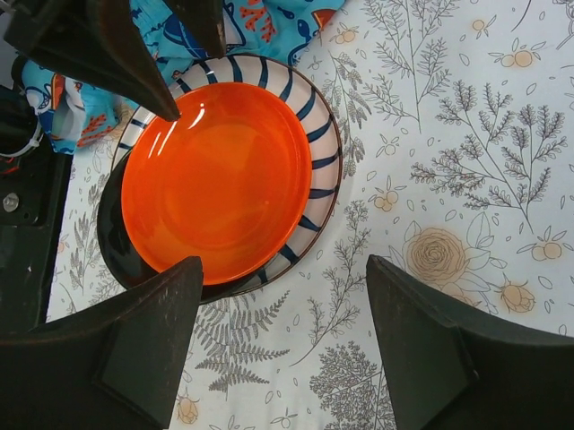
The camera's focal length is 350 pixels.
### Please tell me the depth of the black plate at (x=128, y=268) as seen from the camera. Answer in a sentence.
From the viewpoint of this photo, the black plate at (x=128, y=268) is 25.5 cm away.

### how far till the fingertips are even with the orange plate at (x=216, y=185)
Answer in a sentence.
The remaining forward travel before the fingers are even with the orange plate at (x=216, y=185) is 10.9 cm.

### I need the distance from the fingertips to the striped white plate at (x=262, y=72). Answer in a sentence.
Measured at the fingertips, my distance to the striped white plate at (x=262, y=72) is 20.3 cm.

